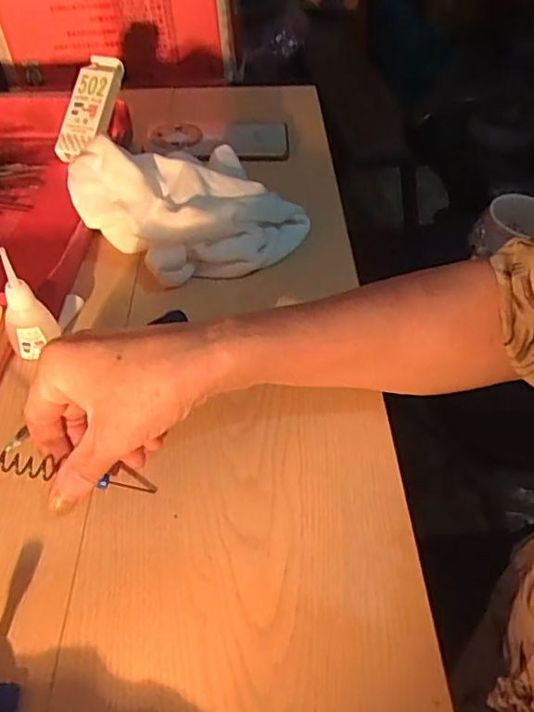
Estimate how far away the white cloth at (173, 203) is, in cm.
50.7
